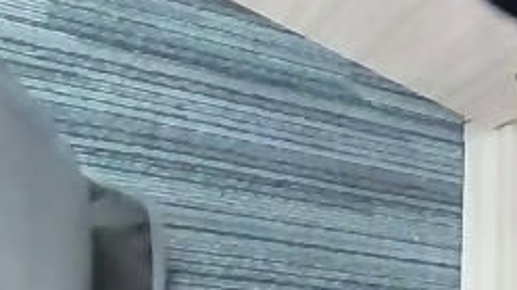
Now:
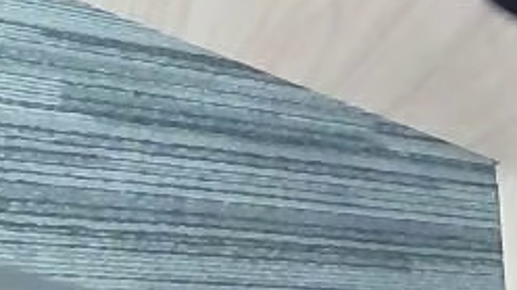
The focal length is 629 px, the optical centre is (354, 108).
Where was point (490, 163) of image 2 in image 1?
[460, 122]
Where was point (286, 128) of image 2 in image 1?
[265, 68]
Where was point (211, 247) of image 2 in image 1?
[182, 172]
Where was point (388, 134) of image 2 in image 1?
[364, 84]
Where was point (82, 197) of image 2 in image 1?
[60, 112]
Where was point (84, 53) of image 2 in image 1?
out of view
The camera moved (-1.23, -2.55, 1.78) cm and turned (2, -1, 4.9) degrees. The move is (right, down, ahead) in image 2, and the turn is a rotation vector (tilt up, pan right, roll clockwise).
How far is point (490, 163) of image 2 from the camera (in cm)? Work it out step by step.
In image 1: (460, 122)
Lens distortion: small
Corrected for the turn = (460, 122) rotated by (-2, 1, -4.9) degrees = (473, 134)
Shift in y = 134 - 163 = -29 px
Pixels from centre = 134 - 108 = 26 px
Depth = (focal length * move down - pixels from centre * move ahead) / shift = (629 * (-2.55) - 26 * 1.78) / (-29) = (-1603.95 - 46.28) / (-29) = -1650.23 / (-29) = 56.9 cm
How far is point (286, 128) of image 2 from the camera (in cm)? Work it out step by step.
In image 1: (265, 68)
Lens distortion: small
Corrected for the turn = (265, 68) rotated by (-2, 1, -4.9) degrees = (274, 97)
Shift in y = 97 - 128 = -31 px
Pixels from centre = 97 - 108 = -11 px
Depth = (focal length * move down - pixels from centre * move ahead) / shift = (629 * (-2.55) - (-11) * 1.78) / (-31) = (-1603.95 - (-19.58)) / (-31) = -1584.37 / (-31) = 51.1 cm
